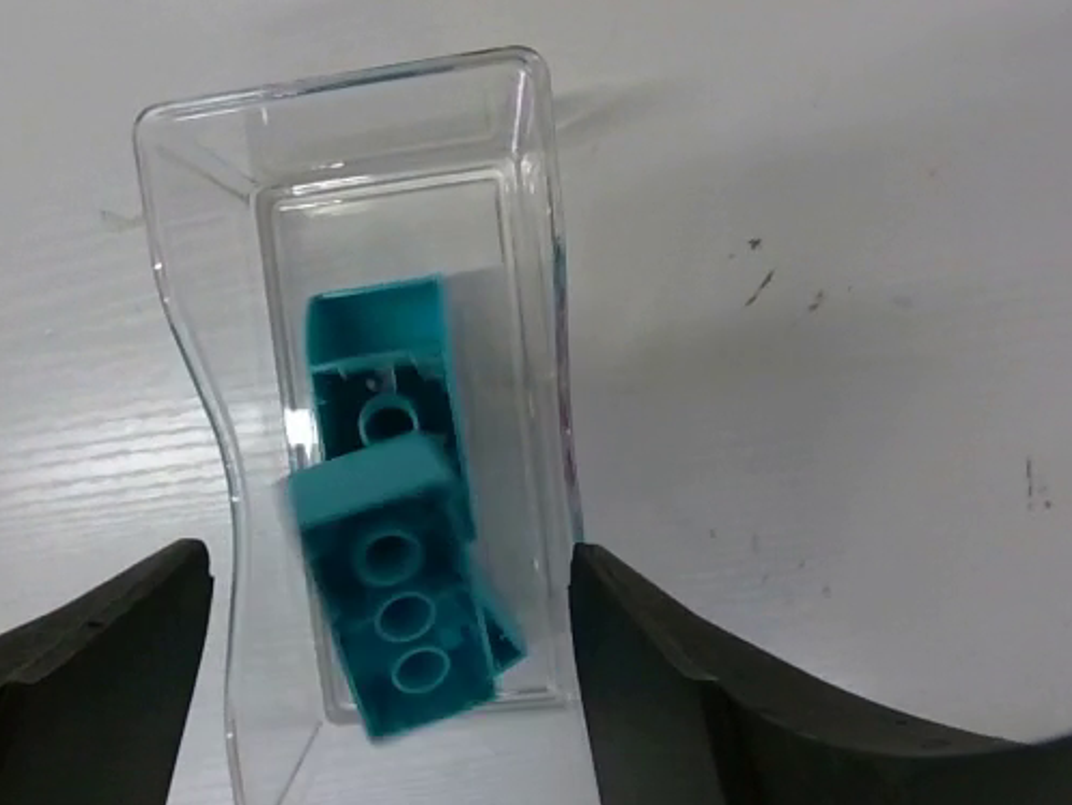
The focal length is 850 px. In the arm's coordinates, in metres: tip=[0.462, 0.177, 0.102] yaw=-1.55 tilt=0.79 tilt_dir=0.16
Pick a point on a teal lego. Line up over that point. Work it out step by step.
Teal lego: pixel (397, 612)
Spot straight below the gripper: (402, 543)
Offset right in the image: about -0.001 m
Offset up in the image: about -0.016 m
Image right, in the arm's axes = (cos(yaw), sin(yaw)) = (cos(-1.55), sin(-1.55)) = (0.021, -1.000)
Image up, in the arm's axes = (-sin(yaw), cos(yaw)) = (1.000, 0.021)
Move = offset right * image right + offset up * image up = -0.001 * (0.021, -1.000) + (-0.016) * (1.000, 0.021) = (-0.016, 0.001) m
Target = tip + move = (0.462, 0.177) + (-0.016, 0.001) = (0.446, 0.178) m
Length of the move = sqrt((-0.016)^2 + 0.001^2) = 0.016 m
Already lined up (within 0.02 m)? 0.016 < 0.02, so yes
